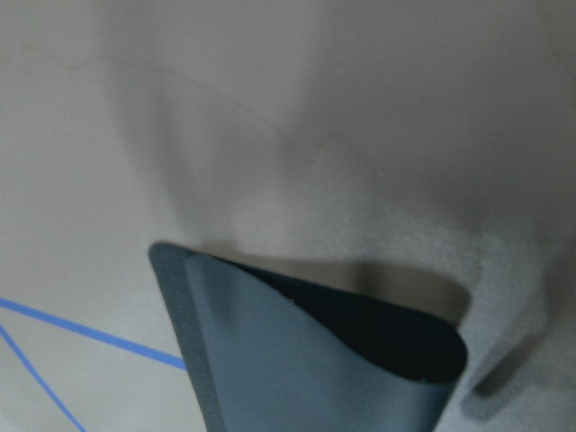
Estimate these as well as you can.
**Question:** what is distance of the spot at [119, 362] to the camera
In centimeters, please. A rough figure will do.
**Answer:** It's about 23 cm away.

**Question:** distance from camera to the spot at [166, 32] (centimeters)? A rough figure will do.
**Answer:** I'd say 9 cm.

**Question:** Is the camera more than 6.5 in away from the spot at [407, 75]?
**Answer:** No

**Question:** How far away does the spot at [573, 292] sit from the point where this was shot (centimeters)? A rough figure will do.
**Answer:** The spot at [573, 292] sits about 10 cm away.

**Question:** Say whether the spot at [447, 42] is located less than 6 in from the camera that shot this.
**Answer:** Yes

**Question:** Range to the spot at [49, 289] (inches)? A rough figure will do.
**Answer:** Maybe 8 in.

